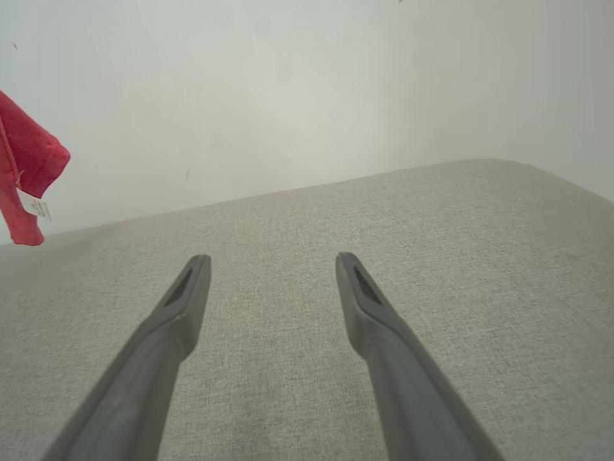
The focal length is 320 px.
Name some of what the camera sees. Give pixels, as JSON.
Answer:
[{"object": "white tag", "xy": [32, 206]}]

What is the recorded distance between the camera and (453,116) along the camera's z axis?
55.7cm

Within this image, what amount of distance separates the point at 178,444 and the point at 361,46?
1.751ft

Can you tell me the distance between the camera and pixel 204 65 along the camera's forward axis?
0.465 metres

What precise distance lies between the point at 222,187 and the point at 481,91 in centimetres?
47.2

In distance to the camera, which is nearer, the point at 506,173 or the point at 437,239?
the point at 437,239

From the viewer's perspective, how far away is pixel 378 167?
22.95 inches

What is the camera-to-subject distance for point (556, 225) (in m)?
0.283

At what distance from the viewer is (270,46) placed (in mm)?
467

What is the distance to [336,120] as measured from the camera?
53.3cm

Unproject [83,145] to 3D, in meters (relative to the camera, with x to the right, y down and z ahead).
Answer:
(-0.376, -0.143, 0.494)

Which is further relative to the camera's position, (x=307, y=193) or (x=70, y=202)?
(x=70, y=202)

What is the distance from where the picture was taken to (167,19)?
42.9cm

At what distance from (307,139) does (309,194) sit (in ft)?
0.605

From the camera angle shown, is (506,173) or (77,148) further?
(77,148)

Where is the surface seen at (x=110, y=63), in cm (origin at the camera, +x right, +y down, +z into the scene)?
(-29.6, -25.2, 44.4)

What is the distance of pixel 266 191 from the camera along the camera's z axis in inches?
22.75

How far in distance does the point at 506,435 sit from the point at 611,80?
0.703 m
